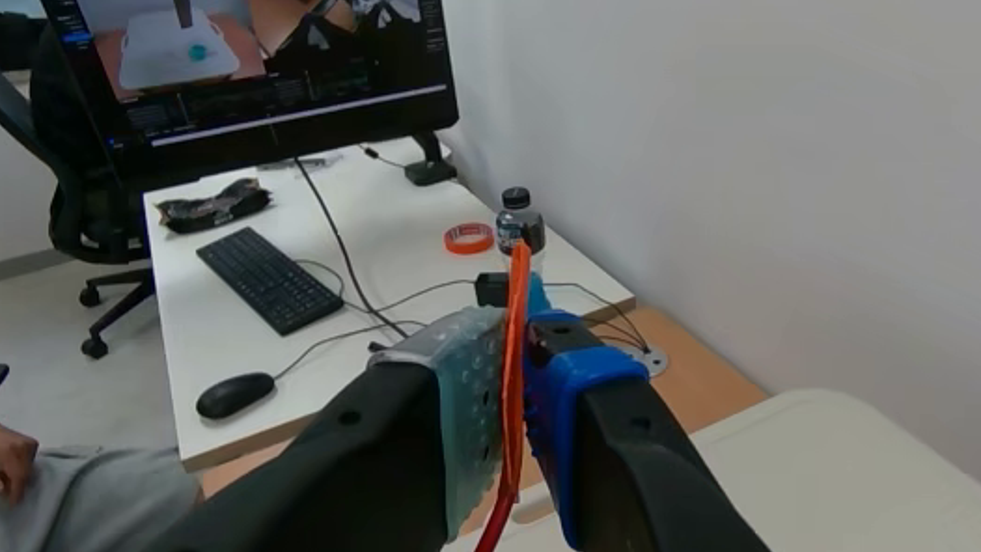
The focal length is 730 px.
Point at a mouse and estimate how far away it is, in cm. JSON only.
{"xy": [234, 394], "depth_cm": 101.6}
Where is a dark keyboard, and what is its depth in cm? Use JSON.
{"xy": [267, 278], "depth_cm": 130.2}
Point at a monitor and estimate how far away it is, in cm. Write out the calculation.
Location: (222, 55)
Opposite edges: (74, 72), (445, 32)
Size in pixels = sqrt((445 - 74)^2 + (72 - 32)^2) = 373 px
True size ≈ 60.9 cm
Depth = focal length * true size / size in pixels = 730 * 60.9 / 373 = 119.2 cm
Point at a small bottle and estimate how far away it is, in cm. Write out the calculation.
Location: (521, 222)
Opposite edges: (497, 231), (545, 231)
Size in pixels = 545 - 497 = 48 px
True size ≈ 6.9 cm
Depth = focal length * true size / size in pixels = 730 * 6.9 / 48 = 104.9 cm
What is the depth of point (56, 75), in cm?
215.8
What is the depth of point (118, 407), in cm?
224.6
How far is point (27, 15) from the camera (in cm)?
242.0
